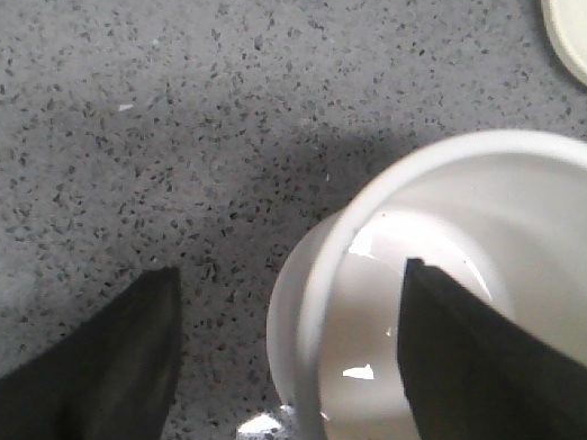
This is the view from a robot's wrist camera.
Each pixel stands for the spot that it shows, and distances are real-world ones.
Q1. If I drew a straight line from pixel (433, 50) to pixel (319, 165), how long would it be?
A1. 0.064 m

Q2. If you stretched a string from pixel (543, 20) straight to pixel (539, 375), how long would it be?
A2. 0.182 m

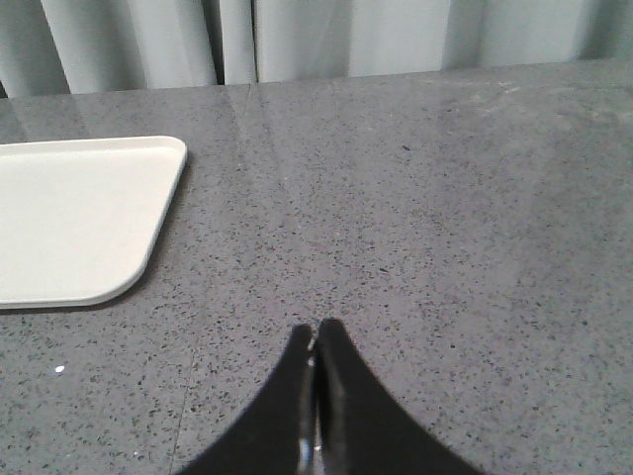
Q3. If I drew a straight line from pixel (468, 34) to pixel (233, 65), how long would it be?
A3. 0.295 m

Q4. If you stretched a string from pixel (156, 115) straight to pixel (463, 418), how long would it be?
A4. 0.461 m

